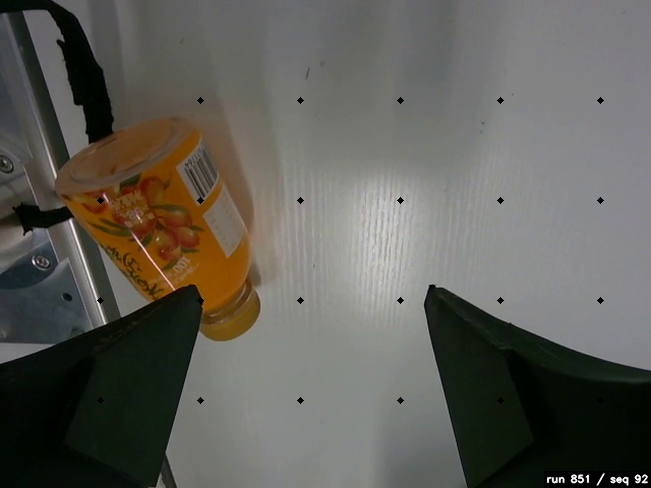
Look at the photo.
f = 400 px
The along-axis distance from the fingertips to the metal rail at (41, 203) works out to 0.08 m.
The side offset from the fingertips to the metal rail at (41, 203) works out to 0.15 m to the left.
